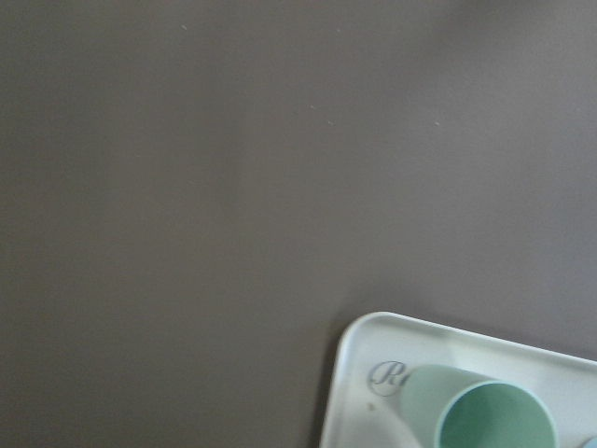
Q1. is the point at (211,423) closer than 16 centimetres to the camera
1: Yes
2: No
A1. 2

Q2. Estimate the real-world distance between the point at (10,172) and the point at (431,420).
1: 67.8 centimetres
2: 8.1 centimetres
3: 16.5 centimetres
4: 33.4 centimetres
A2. 4

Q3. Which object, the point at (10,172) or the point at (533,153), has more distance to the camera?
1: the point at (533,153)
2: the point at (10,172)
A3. 1

